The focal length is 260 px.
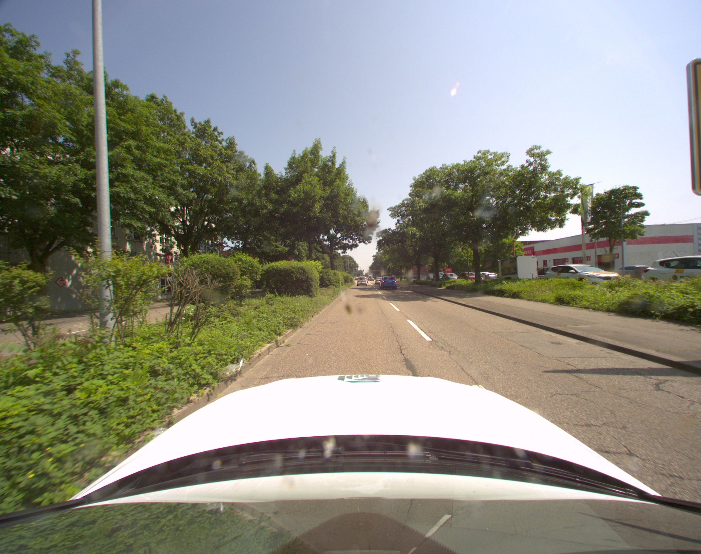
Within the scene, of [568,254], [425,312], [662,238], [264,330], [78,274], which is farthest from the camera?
[568,254]

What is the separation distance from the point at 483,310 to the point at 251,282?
9.86 metres

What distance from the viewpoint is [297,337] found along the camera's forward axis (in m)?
6.62

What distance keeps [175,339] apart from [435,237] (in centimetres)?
2544

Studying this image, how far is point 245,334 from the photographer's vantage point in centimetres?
533

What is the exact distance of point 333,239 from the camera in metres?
30.6

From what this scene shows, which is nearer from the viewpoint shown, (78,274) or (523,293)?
(523,293)

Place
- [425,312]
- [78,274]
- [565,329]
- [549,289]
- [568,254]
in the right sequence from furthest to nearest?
[568,254]
[78,274]
[549,289]
[425,312]
[565,329]

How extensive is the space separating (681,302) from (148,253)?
40.1 meters

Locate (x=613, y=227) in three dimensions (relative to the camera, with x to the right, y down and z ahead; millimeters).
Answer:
(23827, -4351, 24232)

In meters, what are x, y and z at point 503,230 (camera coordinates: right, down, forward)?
(10.93, -3.31, 19.33)

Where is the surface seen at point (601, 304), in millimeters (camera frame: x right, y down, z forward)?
(8549, 982, 9100)

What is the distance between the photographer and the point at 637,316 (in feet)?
25.3

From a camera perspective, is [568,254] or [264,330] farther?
[568,254]

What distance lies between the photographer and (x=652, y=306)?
749 cm

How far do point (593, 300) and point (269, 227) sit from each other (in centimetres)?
2208

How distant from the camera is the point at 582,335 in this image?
6.14 metres

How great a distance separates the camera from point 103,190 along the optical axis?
427 centimetres

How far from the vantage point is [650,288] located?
891 cm

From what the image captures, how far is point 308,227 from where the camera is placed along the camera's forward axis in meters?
18.7

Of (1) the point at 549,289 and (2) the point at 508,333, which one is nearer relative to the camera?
(2) the point at 508,333

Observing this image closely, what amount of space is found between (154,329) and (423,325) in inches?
266

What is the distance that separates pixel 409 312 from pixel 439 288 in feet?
55.4
